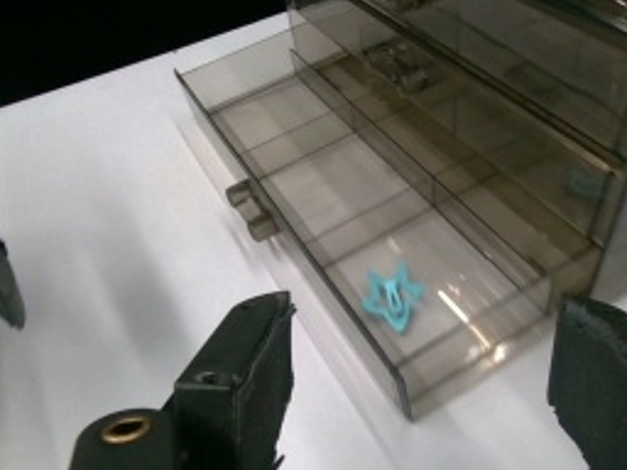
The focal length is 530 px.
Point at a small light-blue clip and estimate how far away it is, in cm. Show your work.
Pixel: (390, 297)
Edges: (368, 284), (418, 305)
Size in pixels = √((418 - 368)² + (305 - 284)²) = 54 px
Real size ≈ 2.2 cm
Depth = focal length × real size / size in pixels = 530 × 2.2 / 54 = 21.6 cm
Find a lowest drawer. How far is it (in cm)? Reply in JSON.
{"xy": [390, 258], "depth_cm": 22.8}
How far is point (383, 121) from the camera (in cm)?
27.3
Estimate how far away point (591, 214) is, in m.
0.168
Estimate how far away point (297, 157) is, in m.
0.275
